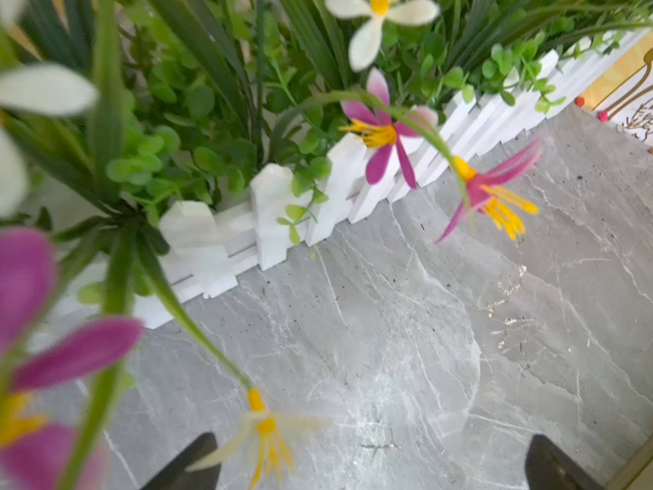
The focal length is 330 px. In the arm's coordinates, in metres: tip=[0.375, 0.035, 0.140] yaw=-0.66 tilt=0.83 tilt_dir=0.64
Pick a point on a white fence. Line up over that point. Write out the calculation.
White fence: pixel (235, 240)
Spot straight below the gripper: (312, 414)
Offset right in the image ≈ -0.052 m
Offset up in the image ≈ 0.085 m
Image right, in the arm's axes = (cos(yaw), sin(yaw)) = (cos(-0.66), sin(-0.66)) = (0.790, -0.613)
Image up, in the arm's axes = (-sin(yaw), cos(yaw)) = (0.613, 0.790)
Move = offset right · image right + offset up · image up = -0.052 · (0.790, -0.613) + 0.085 · (0.613, 0.790) = (0.011, 0.099) m
New position = tip + move = (0.375, 0.035) + (0.011, 0.099) = (0.386, 0.134) m
Distance to move = √(0.011² + 0.099²) = 0.100 m
Already lined up (within 0.02 m)? 0.100 ≥ 0.02, so no
